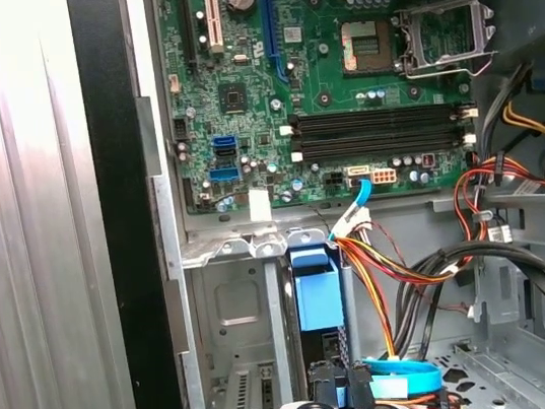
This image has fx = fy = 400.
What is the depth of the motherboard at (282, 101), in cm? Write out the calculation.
Physical span ≈ 24.8 cm
Opposite edges: (169, 101), (470, 101)
Apparent span = 470 - 169 = 301 px
Distance = focal length × physical span / apparent span = 400 × 24.8 / 301 = 33.0 cm
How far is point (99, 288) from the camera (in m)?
0.34
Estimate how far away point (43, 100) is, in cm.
31.5
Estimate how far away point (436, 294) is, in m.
0.37
